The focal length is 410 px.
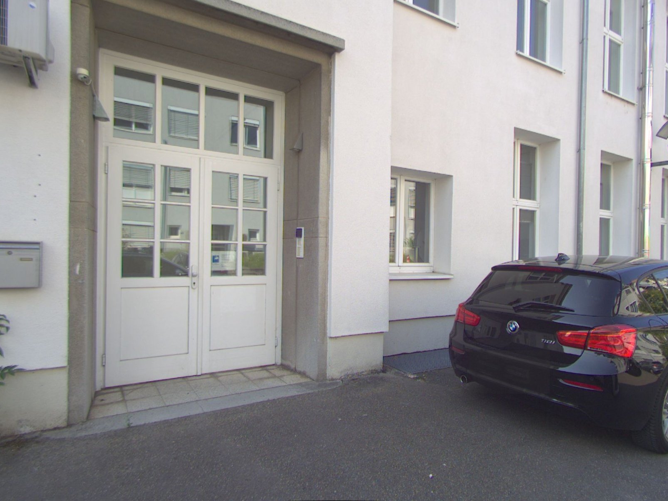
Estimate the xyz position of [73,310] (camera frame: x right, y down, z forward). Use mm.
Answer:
(-2062, 460, 3263)

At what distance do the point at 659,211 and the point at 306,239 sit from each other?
1093cm

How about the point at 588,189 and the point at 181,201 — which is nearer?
the point at 181,201

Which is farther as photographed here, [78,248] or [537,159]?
[537,159]

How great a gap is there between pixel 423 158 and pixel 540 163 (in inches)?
134

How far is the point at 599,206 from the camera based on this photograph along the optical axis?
956 centimetres

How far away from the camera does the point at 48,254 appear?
311 centimetres

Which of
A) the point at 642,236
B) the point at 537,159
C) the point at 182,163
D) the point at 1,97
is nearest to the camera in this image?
the point at 1,97

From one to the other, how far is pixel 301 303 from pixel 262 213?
3.80 feet

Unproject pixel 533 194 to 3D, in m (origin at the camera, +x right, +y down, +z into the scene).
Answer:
(3.85, -1.03, 7.91)

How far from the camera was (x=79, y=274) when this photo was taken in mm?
3471

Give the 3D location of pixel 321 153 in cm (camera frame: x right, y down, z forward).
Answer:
(-14, -99, 442)

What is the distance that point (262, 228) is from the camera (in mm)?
4908

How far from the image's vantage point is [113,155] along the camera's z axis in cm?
407

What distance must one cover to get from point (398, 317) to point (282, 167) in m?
2.51

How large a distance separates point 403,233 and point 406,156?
1.16m

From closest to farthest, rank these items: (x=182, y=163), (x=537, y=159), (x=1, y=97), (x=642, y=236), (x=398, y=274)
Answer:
(x=1, y=97), (x=182, y=163), (x=398, y=274), (x=537, y=159), (x=642, y=236)

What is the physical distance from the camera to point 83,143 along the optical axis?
345 cm

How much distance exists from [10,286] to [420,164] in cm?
476

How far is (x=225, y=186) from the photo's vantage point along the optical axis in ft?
28.5

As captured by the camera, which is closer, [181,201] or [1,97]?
[1,97]

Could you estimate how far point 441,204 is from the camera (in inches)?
248

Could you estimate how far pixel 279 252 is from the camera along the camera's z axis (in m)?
5.04
